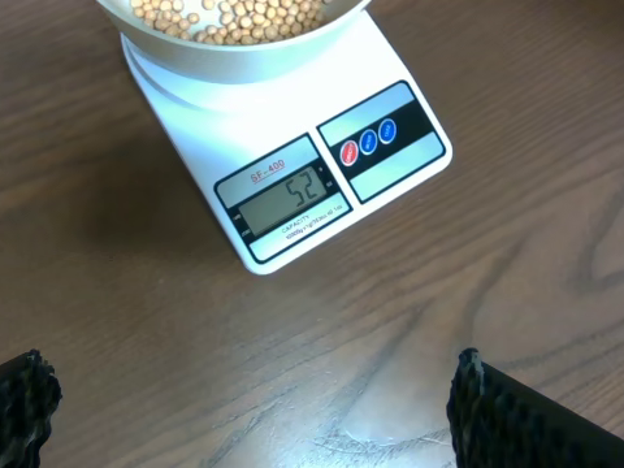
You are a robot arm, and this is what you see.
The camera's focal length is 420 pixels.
Question: You're trying to reach the scale at <280, 195>. Move left or right?
Answer: Right

Question: Tell me whether the jaws would still fall short of the scale at <280, 195> once pushed 300 mm along their axis.
Answer: No

